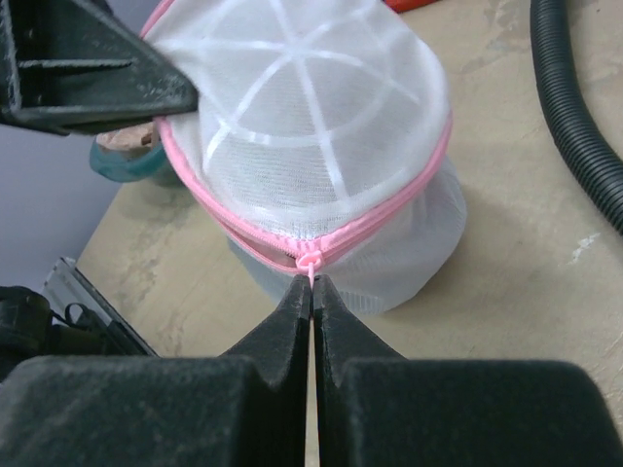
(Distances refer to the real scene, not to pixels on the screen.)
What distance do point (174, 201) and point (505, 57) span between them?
0.427m

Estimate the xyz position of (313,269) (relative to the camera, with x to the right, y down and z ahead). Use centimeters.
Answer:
(0.1, 1.3, 15.4)

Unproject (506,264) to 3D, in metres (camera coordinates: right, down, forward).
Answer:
(0.127, 0.020, 0.273)

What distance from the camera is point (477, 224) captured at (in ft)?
0.972

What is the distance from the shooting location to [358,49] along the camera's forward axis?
17.9 cm

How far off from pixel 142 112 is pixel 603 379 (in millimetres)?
268

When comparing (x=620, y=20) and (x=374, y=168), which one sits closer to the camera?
(x=374, y=168)

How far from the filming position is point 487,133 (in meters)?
0.323

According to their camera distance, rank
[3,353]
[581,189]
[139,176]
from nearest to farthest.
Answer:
1. [581,189]
2. [3,353]
3. [139,176]

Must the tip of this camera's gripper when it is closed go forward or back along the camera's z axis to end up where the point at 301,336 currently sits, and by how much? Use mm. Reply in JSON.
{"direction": "back", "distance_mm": 57}

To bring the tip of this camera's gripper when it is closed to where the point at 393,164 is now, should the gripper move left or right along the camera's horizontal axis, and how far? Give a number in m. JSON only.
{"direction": "right", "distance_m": 0.032}

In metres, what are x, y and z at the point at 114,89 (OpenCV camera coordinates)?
(-0.093, -0.068, 0.200)

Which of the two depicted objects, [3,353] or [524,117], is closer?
[524,117]

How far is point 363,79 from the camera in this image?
6.85 inches

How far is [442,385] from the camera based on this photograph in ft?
0.107

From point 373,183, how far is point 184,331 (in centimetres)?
34.7

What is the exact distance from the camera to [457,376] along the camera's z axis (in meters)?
0.033

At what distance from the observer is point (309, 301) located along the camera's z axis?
0.384 ft

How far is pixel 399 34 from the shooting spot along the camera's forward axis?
187 millimetres

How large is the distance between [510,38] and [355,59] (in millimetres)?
243

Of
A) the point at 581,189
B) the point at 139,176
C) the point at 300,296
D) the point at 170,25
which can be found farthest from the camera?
the point at 139,176

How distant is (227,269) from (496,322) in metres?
0.276

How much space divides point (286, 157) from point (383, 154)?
0.125 ft

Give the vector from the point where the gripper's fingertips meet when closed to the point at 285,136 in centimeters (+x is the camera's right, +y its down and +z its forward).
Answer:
(-1.1, -5.7, 2.2)

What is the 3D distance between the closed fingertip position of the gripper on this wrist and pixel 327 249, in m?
0.015

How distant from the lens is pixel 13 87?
192mm

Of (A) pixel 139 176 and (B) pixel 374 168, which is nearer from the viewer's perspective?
(B) pixel 374 168
